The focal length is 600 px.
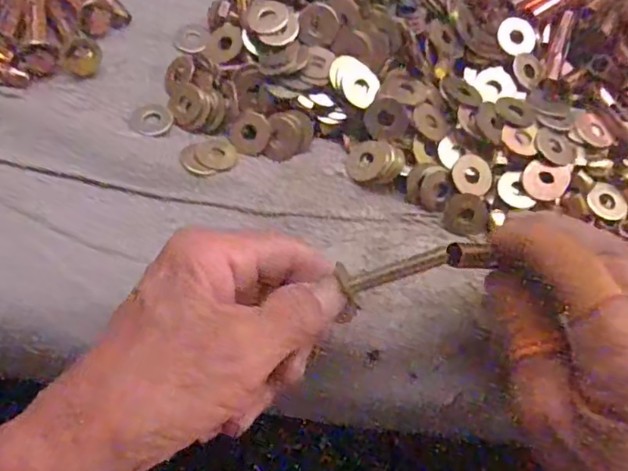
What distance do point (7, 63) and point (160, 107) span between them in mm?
78

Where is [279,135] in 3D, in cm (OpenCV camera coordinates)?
(-1.8, -5.1, 30.2)

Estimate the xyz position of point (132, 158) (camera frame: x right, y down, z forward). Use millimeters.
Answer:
(-90, -38, 297)

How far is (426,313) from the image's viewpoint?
0.276 m

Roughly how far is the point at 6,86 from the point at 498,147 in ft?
0.813

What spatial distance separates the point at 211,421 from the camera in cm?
19.2

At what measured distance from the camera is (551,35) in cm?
32.4

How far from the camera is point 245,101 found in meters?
0.304

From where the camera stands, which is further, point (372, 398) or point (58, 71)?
point (58, 71)

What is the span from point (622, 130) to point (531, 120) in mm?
48

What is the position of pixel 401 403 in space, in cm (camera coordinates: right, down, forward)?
(4.1, 7.7, 27.5)

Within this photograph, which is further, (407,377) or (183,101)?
(183,101)

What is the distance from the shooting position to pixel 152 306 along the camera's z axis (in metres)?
0.197

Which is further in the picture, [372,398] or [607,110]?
[607,110]

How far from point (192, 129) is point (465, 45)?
0.491 ft

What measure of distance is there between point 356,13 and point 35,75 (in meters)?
0.167

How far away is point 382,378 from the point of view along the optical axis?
10.76 inches

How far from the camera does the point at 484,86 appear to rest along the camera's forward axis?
309mm

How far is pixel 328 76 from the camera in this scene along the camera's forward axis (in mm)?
294

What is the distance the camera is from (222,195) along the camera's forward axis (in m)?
0.289

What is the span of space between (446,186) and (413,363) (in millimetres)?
88
